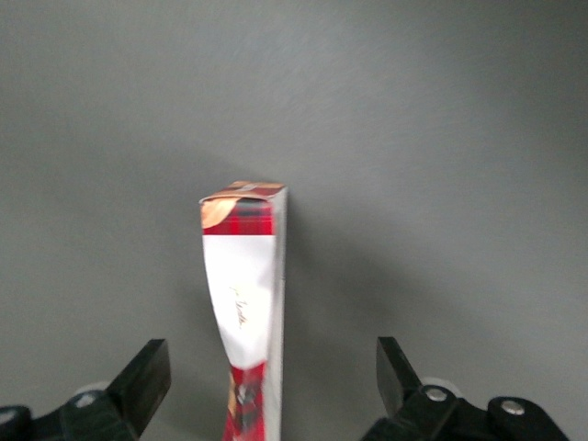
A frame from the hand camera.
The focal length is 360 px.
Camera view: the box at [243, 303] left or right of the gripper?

left

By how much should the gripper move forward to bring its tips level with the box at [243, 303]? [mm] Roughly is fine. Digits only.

33

